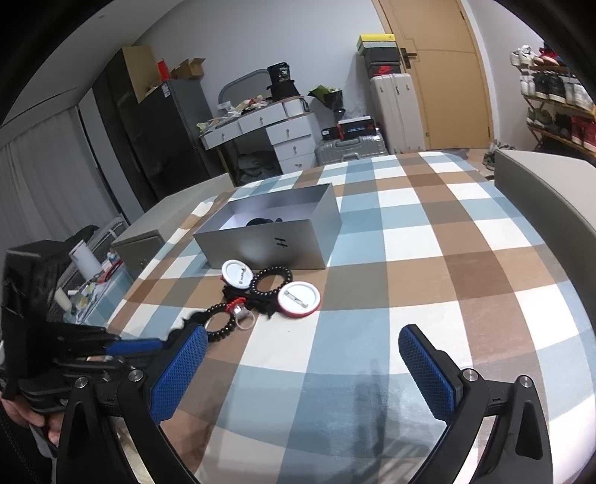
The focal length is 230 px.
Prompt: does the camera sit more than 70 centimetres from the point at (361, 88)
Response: yes

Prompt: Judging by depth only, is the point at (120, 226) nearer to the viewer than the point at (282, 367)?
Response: no

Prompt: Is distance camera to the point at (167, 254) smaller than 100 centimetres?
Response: yes

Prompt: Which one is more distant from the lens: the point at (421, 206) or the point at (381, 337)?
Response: The point at (421, 206) is more distant.

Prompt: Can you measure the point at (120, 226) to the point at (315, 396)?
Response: approx 196.0 centimetres

